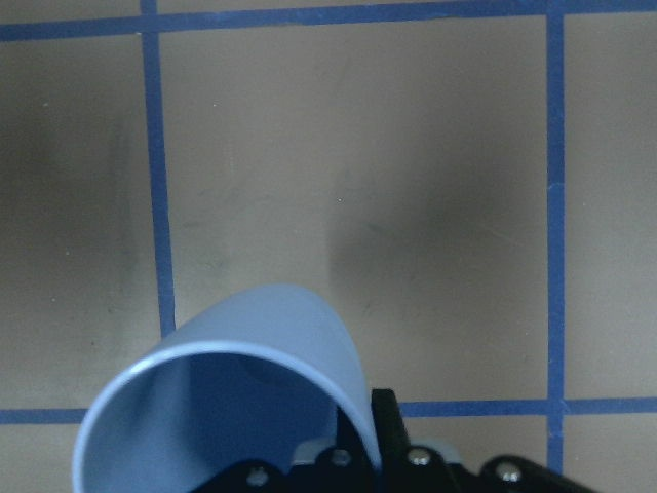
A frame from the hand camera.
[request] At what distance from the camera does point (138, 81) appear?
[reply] 28 cm.
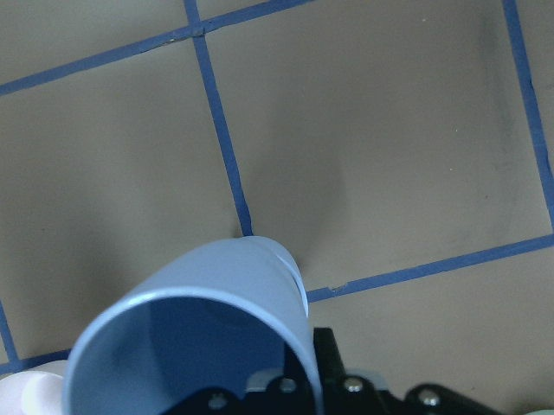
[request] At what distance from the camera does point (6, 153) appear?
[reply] 35 cm.
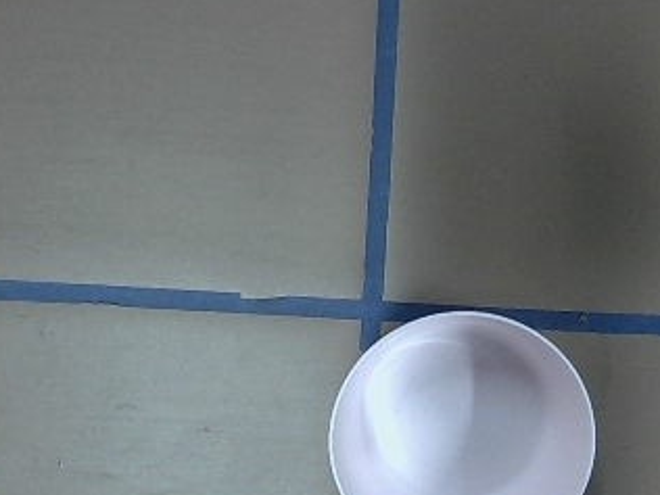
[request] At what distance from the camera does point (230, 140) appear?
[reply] 46 cm.
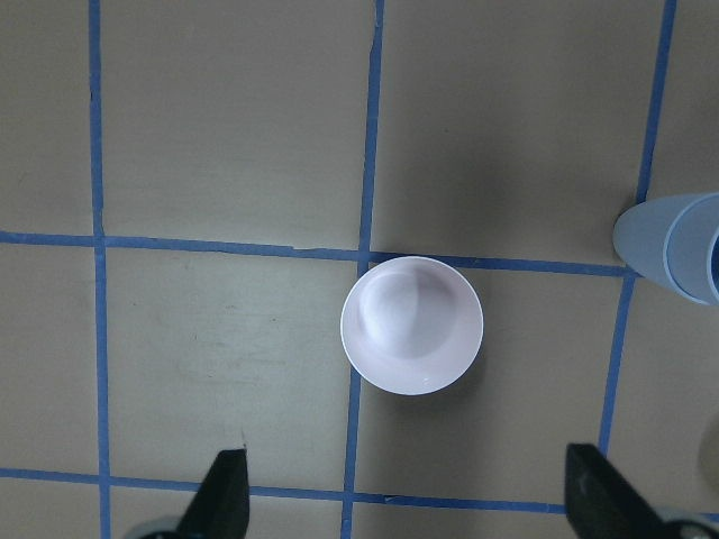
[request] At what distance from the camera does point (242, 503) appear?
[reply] 14 cm.
